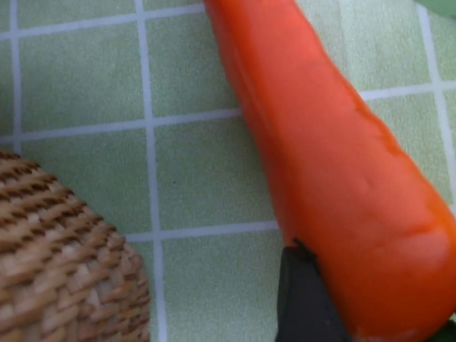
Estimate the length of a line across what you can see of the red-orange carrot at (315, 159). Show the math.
True size ≈ 3.2 cm
Edge pixels: (270, 192), (376, 116)
Size in the image = √((376 - 270)² + (192 - 116)²) = 130 px
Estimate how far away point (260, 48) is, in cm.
11.3
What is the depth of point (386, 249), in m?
0.094
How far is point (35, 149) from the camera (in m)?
0.155
